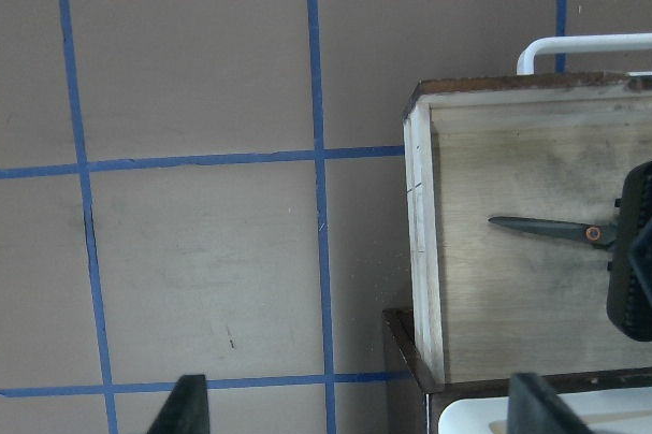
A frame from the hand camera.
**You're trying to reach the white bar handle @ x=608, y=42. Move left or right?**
right

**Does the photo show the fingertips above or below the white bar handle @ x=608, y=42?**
below

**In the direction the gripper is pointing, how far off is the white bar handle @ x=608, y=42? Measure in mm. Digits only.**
239

